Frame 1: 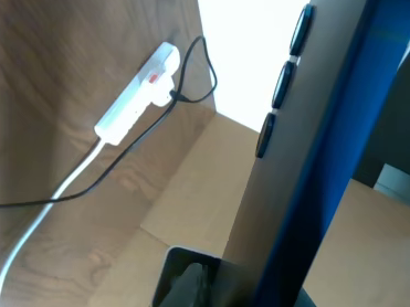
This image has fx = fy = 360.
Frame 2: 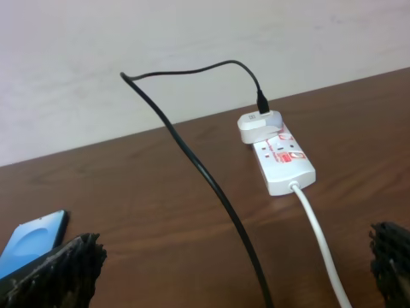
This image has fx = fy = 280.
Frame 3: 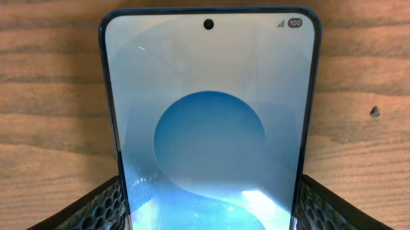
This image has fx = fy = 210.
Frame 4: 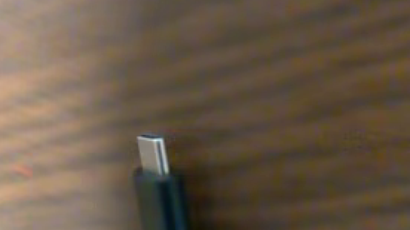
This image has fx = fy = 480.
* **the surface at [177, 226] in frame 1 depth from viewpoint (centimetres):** 101.5
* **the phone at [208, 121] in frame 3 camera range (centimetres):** 8.1
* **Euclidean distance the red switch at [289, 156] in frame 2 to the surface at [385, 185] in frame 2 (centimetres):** 12.2
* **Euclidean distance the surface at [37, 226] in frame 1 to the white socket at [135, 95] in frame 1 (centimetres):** 26.9
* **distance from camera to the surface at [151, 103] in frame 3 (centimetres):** 7.9
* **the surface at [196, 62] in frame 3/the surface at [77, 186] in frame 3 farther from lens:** surface at [77, 186] in frame 3
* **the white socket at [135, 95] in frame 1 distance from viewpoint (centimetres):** 62.2
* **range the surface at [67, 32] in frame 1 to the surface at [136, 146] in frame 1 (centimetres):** 34.3
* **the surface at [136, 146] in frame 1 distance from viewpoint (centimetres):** 77.1
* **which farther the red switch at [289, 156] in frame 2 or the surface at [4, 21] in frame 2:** surface at [4, 21] in frame 2
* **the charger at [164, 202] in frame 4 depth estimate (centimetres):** 9.0
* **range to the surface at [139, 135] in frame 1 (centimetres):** 75.9
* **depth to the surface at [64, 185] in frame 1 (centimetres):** 61.4
